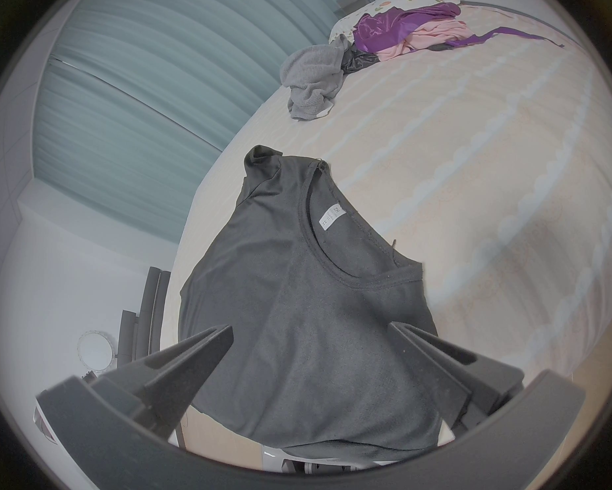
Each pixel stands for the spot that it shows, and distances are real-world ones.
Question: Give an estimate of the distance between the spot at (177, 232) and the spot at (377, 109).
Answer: Around 104.6 in.

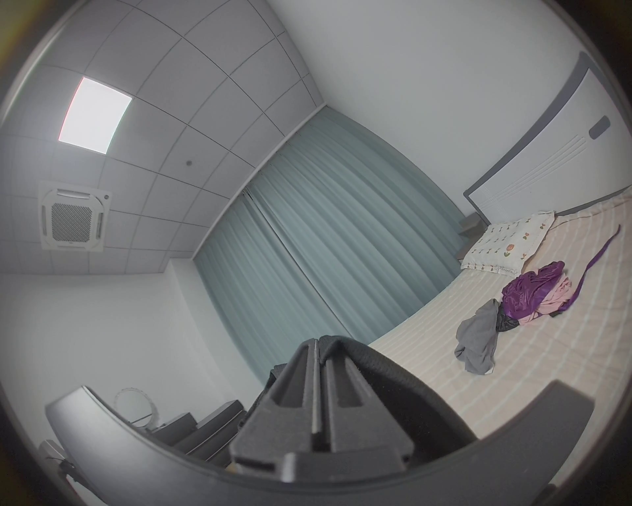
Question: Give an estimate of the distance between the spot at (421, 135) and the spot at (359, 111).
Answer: Around 31.8 in.

